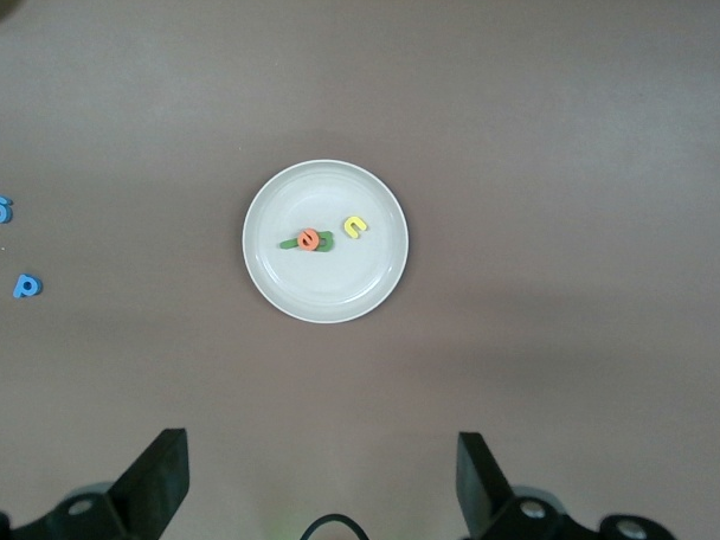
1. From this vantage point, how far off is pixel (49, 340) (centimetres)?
60.5
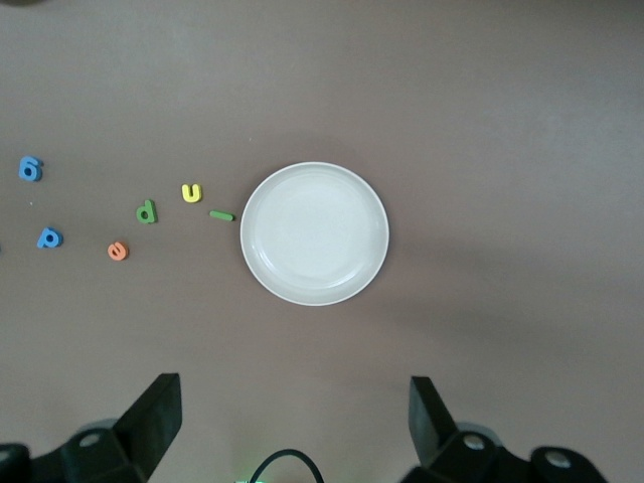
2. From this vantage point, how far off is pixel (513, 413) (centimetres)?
59.4
